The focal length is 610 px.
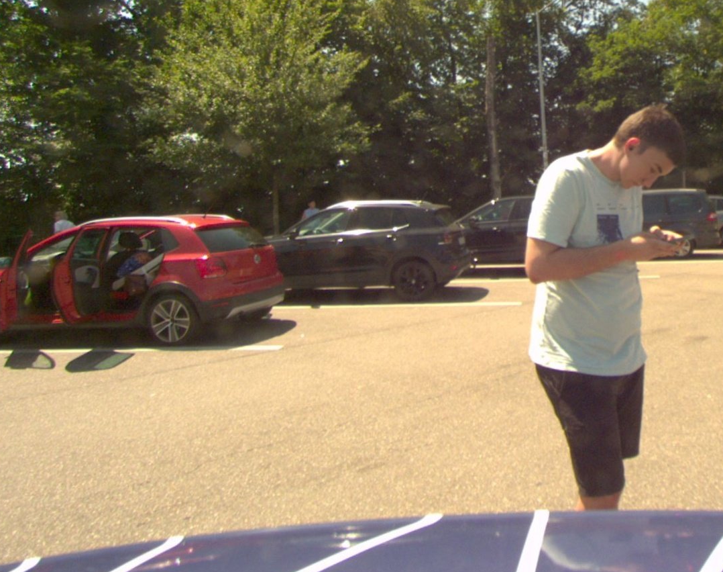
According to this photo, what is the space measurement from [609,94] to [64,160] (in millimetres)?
19566

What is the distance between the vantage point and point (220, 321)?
7.82 meters

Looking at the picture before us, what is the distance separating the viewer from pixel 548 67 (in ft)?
91.1

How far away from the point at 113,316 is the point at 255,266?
1.62m

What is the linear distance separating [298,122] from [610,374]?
16.7m

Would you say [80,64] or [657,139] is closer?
[80,64]

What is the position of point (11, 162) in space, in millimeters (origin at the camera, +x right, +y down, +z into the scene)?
(-11279, -4427, 25015)

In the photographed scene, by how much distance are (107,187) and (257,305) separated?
55.4 ft

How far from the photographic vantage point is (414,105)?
24231 mm

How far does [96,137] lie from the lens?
78.1ft

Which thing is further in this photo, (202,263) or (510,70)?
(510,70)

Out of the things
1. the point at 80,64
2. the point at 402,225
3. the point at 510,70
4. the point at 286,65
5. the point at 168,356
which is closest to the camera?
the point at 168,356

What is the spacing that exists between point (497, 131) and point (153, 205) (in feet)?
42.8

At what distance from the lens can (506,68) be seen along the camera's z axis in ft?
89.4

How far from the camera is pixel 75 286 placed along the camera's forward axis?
778cm

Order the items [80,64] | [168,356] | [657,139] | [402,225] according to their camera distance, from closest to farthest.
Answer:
[168,356] → [402,225] → [80,64] → [657,139]

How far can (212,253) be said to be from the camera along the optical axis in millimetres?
8140

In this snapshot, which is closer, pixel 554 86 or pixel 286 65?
pixel 286 65

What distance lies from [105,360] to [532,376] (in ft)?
23.3

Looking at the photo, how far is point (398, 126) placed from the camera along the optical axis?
23.2m

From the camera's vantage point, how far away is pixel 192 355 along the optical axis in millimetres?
8063

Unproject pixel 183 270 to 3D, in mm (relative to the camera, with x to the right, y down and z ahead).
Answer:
(-1834, -212, 7795)

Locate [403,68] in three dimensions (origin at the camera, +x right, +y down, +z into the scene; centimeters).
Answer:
(178, -883, 2468)
